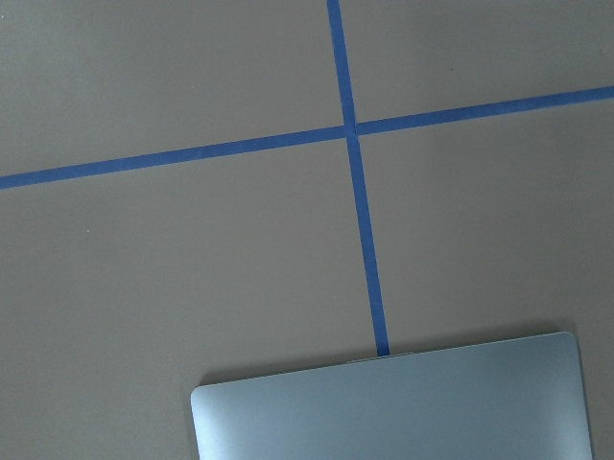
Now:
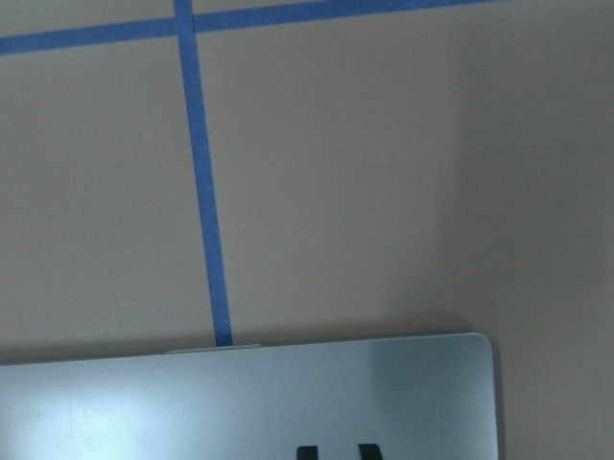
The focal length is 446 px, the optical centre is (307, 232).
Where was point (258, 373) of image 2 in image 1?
[411, 373]
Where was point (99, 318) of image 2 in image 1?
[290, 339]
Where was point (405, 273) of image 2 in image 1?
[511, 293]
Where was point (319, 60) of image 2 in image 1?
[444, 150]
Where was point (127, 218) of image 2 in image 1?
[310, 265]
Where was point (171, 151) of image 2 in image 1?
[342, 216]
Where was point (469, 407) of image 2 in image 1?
[565, 388]
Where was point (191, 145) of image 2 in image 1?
[356, 211]
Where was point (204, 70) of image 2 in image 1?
[365, 160]
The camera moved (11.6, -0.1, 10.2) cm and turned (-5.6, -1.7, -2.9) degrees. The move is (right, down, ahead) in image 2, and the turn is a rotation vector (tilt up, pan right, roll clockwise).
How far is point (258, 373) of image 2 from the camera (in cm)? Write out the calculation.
Match in image 1: (411, 373)
Lens distortion: small
With the camera's turn undone = (411, 373) rotated by (5.6, 1.7, 2.9) degrees = (416, 332)
Disparity in x = 416 - 258 = 158 px
Pixels from centre = 416 - 307 = 109 px
Depth = (focal length · move right - pixels from centre · move ahead) / disparity = (446 · 11.6 - 109 · 10.2) / 158 = (5173.6 - 1111.8) / 158 = 4061.8 / 158 = 25.7 cm
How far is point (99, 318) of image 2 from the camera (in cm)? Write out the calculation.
Match in image 1: (290, 339)
Lens distortion: small
With the camera's turn undone = (290, 339) rotated by (5.6, 1.7, 2.9) degrees = (299, 293)
Disparity in x = 299 - 99 = 200 px
Pixels from centre = 299 - 307 = -8 px
Depth = (focal length · move right - pixels from centre · move ahead) / disparity = (446 · 11.6 - (-8) · 10.2) / 200 = (5173.6 - (-81.6)) / 200 = 5255.2 / 200 = 26.3 cm
